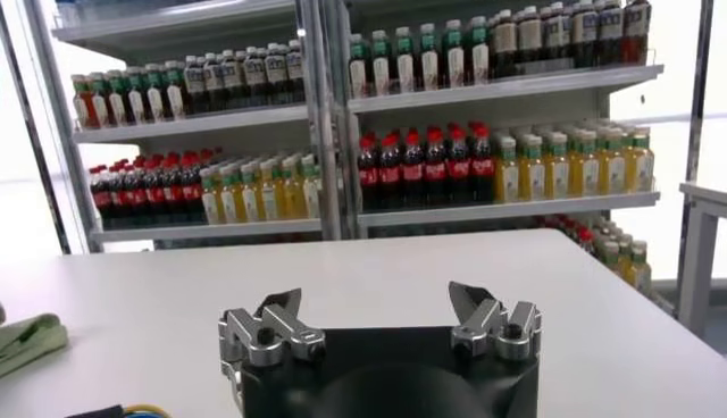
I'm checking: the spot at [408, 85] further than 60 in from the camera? No
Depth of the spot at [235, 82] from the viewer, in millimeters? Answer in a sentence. The estimated depth of the spot at [235, 82] from the camera is 1235 mm.
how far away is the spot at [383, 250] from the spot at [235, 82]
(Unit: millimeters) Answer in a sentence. distance from the spot at [235, 82] to the spot at [383, 250] is roughly 883 mm
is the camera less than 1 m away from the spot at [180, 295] Yes
